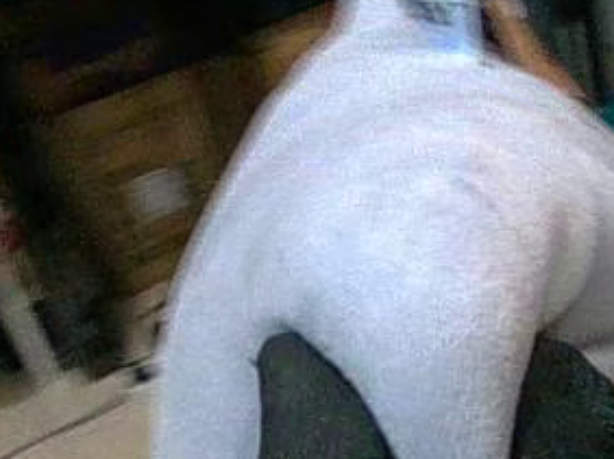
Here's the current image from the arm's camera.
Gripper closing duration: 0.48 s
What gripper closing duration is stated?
The stated gripper closing duration is 0.48 s.
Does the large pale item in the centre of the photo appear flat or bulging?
The large pale item appears bulging.
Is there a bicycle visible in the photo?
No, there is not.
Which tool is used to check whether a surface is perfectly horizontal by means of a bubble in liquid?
A spirit level.
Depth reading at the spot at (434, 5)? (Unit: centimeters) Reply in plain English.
About 17.5 centimeters from the camera.
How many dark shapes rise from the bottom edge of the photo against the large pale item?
There are two dark shapes.
